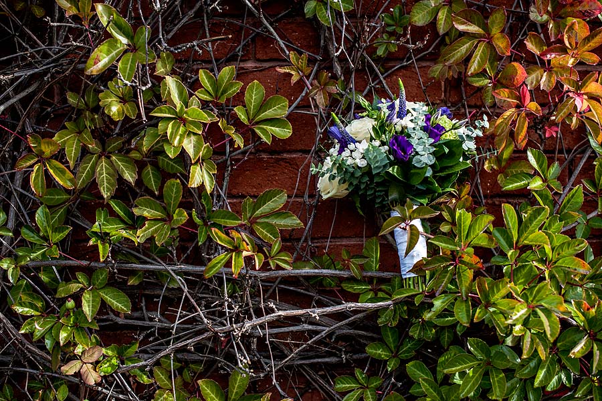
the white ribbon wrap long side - 0.11 m
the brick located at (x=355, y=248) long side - 0.21 m
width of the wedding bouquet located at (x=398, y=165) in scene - 0.30 m
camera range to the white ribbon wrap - 1.39 m
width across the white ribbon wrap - 0.05 m
